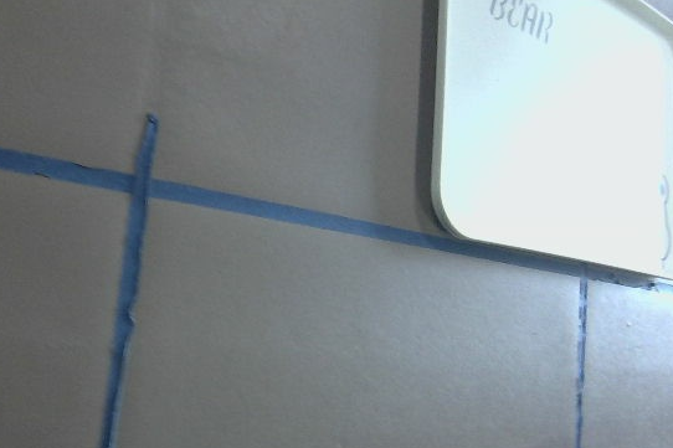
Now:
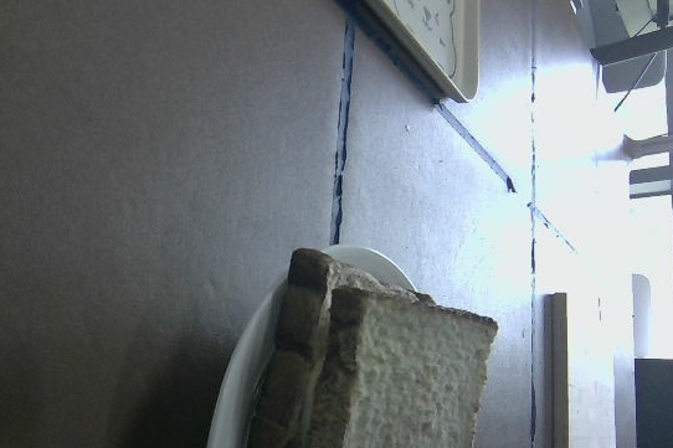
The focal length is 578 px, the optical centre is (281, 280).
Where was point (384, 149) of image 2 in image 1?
[610, 353]
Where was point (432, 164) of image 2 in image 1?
[650, 337]
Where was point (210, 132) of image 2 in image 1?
[505, 414]
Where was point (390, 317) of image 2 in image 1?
out of view
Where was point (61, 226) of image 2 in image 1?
out of view
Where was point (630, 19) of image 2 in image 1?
out of view
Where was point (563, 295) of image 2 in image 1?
out of view
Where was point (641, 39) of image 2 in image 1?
out of view
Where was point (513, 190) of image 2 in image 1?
out of view
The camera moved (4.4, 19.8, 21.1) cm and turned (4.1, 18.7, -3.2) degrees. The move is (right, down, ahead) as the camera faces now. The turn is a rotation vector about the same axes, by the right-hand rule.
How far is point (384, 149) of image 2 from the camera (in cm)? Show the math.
Same point in image 1: (610, 353)
Lens distortion: small
Corrected for the turn = (610, 353) rotated by (-4.1, -18.7, 3.2) degrees = (390, 396)
Shift in y = 396 − 149 = 247 px
Pixels from centre = 396 − 280 = 116 px
Depth = (focal length × move down − pixels from centre × move ahead) ÷ shift = (578 × 19.8 − 116 × 21.1) ÷ 247 = (11444.4 − 2447.6) ÷ 247 = 8996.8 ÷ 247 = 36.4 cm
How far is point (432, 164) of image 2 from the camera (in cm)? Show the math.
Same point in image 1: (650, 337)
Lens distortion: small
Corrected for the turn = (650, 337) rotated by (-4.1, -18.7, 3.2) degrees = (422, 382)
Shift in y = 382 − 164 = 218 px
Pixels from centre = 382 − 280 = 102 px
Depth = (focal length × move down − pixels from centre × move ahead) ÷ shift = (578 × 19.8 − 102 × 21.1) ÷ 218 = (11444.4 − 2152.2) ÷ 218 = 9292.2 ÷ 218 = 42.6 cm
